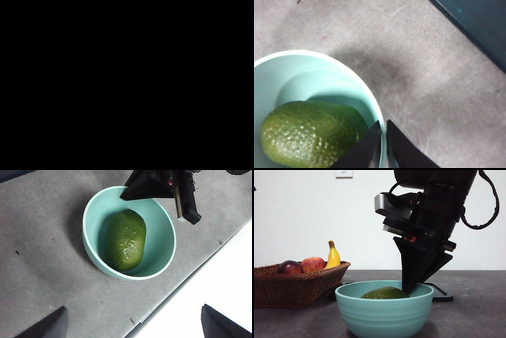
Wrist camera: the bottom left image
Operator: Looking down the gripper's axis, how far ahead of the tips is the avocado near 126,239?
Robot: 182mm
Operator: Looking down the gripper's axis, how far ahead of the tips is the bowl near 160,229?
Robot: 225mm
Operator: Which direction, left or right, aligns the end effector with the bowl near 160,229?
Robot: right
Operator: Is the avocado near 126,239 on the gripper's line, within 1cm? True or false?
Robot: false
